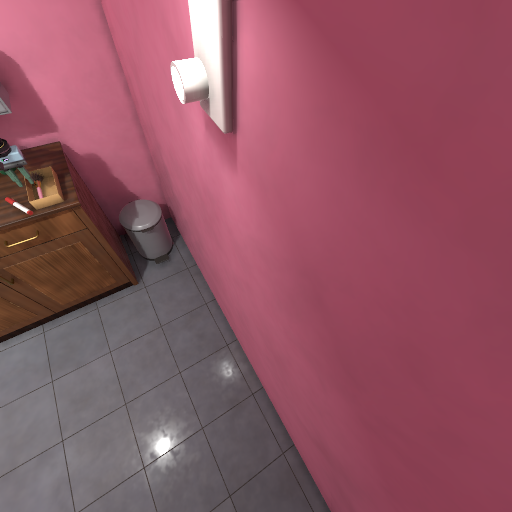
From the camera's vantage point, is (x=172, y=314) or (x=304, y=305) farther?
(x=172, y=314)

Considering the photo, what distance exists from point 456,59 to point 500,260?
0.417 feet

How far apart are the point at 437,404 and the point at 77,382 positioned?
1.671 m

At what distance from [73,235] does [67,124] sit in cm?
53.6

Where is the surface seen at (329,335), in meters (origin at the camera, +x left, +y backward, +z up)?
(-0.126, -0.428, -0.136)

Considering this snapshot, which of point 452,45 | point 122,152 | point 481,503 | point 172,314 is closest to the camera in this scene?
point 452,45

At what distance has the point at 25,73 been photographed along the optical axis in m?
0.988

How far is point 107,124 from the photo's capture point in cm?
127.1

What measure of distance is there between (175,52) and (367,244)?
1.801 ft

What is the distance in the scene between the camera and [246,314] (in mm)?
978

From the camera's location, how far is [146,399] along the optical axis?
1332mm

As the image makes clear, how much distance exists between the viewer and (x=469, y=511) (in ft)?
0.977

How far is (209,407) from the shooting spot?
1.332 metres

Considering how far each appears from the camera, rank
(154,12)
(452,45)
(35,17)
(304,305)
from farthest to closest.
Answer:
(35,17) > (154,12) > (304,305) > (452,45)

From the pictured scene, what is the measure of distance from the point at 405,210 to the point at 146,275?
1.749m

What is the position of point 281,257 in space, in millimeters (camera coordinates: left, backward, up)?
(-48, -469, -3)

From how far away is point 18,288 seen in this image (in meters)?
1.202

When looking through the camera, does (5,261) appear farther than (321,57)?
Yes

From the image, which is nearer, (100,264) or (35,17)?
(35,17)

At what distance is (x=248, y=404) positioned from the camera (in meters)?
1.352

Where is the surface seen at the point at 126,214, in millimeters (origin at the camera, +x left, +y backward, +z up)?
(778, -1499, 249)

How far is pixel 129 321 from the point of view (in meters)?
1.541

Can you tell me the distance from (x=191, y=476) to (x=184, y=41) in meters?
1.616
